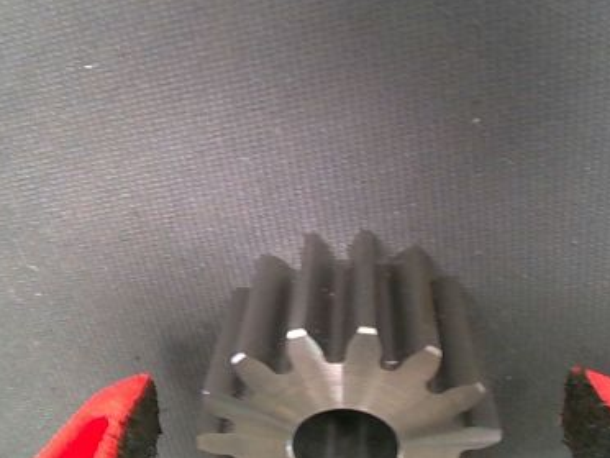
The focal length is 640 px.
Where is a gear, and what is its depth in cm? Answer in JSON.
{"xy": [310, 406], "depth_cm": 8.4}
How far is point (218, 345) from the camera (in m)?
0.09
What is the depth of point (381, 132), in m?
0.09
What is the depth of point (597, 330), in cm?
10.4
